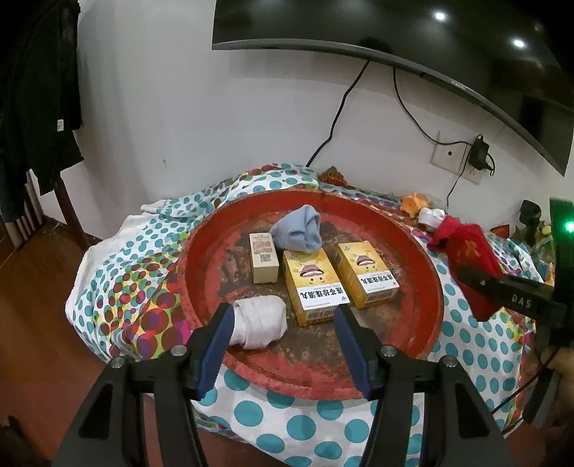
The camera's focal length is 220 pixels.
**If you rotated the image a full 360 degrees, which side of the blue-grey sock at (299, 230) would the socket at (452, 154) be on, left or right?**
right

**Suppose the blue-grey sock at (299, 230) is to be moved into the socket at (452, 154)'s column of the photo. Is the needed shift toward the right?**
yes

